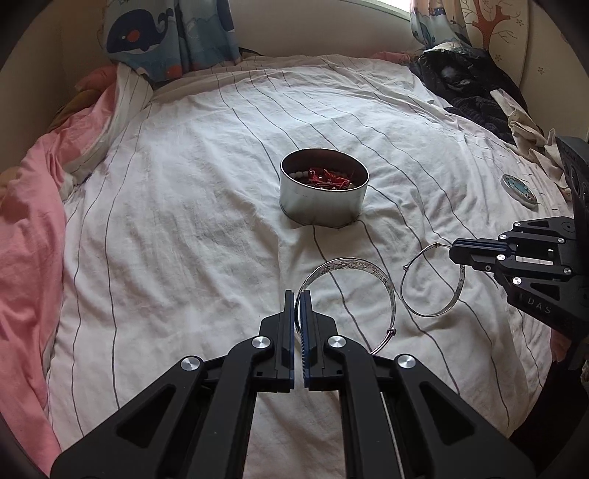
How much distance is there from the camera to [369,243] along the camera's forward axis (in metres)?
0.216

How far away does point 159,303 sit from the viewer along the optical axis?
0.553 ft

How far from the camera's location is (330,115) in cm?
42.3

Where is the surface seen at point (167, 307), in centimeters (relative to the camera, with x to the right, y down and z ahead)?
(-10.8, 5.8, 16.8)

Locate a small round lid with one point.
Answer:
[518,187]

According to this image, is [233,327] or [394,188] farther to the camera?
[394,188]

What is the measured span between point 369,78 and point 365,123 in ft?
1.369

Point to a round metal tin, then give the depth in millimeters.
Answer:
(323, 197), 207 millimeters

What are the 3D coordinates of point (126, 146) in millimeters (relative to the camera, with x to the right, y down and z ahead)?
(-374, -212, 376)

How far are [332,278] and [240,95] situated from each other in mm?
582

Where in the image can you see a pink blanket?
[30,228]

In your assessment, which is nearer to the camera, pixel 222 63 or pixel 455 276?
pixel 455 276

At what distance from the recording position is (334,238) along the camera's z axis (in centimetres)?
22.0

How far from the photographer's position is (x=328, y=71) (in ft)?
2.158

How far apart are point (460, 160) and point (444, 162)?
69mm

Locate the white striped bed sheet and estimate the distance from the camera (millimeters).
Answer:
(191, 221), 218 millimeters

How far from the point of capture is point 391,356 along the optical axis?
14.0 cm

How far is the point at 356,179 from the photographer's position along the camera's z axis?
0.828 ft

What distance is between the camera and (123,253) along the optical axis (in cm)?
19.1

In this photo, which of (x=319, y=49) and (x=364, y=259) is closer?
(x=364, y=259)

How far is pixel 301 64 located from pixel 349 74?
200 mm
